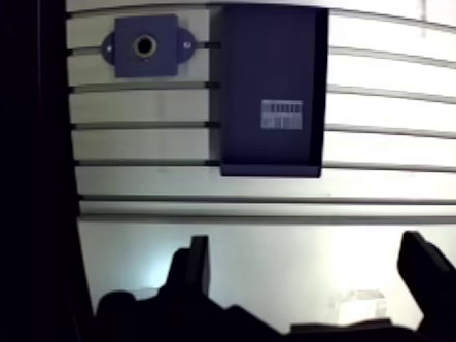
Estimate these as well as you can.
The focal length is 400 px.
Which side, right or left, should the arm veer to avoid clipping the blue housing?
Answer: right
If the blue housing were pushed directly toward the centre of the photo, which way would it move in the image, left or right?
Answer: right
